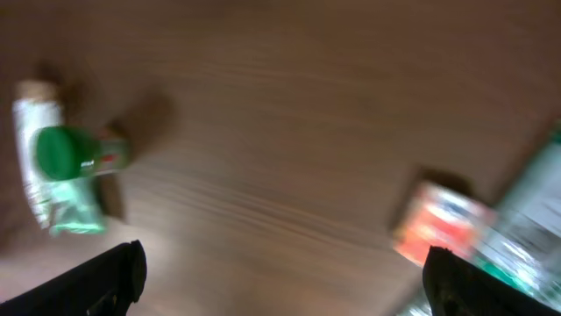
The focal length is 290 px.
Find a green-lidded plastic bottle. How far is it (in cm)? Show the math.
Pixel: (74, 154)
Edge pixels: (81, 130), (81, 176)
Size in the image = 176 - 130 = 46 px
True size ≈ 5.7 cm
Distance from the camera = focal length · true size / size in the image = 290 · 5.7 / 46 = 35.9 cm
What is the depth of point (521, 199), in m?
0.25
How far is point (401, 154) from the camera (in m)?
0.28
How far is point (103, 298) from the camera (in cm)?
7.8
